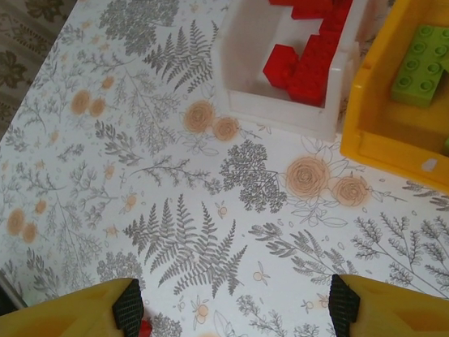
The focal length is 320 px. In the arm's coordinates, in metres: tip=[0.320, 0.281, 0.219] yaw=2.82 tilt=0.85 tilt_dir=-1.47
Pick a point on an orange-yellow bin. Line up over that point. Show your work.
Orange-yellow bin: at (363, 138)
Going straight down, the gripper lands at: (333, 278)
Error right in the image ≈ 0.040 m
Error up in the image ≈ 0.104 m
Image right, in the arm's axes = (cos(yaw), sin(yaw)) = (cos(2.82), sin(2.82)) = (-0.949, 0.316)
Image up, in the arm's axes = (-sin(yaw), cos(yaw)) = (-0.316, -0.949)
Move = error right * image right + error up * image up = 0.040 * (-0.949, 0.316) + 0.104 * (-0.316, -0.949) = (-0.071, -0.086) m
New position = tip + move = (0.320, 0.281) + (-0.071, -0.086) = (0.249, 0.195) m
Distance to move = sqrt((-0.071)^2 + (-0.086)^2) = 0.112 m
Already lined up (within 0.02 m)? 0.112 >= 0.02, so no
